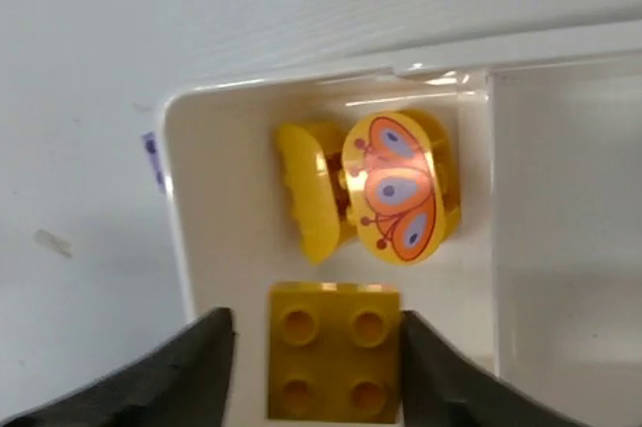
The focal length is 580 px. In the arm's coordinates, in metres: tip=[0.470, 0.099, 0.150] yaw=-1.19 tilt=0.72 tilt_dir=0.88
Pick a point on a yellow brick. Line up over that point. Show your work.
Yellow brick: at (333, 334)
Going straight down, the gripper lands at: (312, 323)
Gap right in the picture: about 0.010 m
Gap up in the picture: about 0.003 m
Picture right, in the arm's axes = (cos(yaw), sin(yaw)) = (cos(-1.19), sin(-1.19)) = (0.372, -0.928)
Picture up, in the arm's axes = (-sin(yaw), cos(yaw)) = (0.928, 0.372)
Move = gap right * picture right + gap up * picture up = 0.010 * (0.372, -0.928) + 0.003 * (0.928, 0.372) = (0.007, -0.008) m
Target = tip + move = (0.470, 0.099) + (0.007, -0.008) = (0.477, 0.091) m
Distance to move = sqrt(0.007^2 + (-0.008)^2) = 0.011 m
Lined up before the move (within 0.02 m)? 0.011 < 0.02, so yes
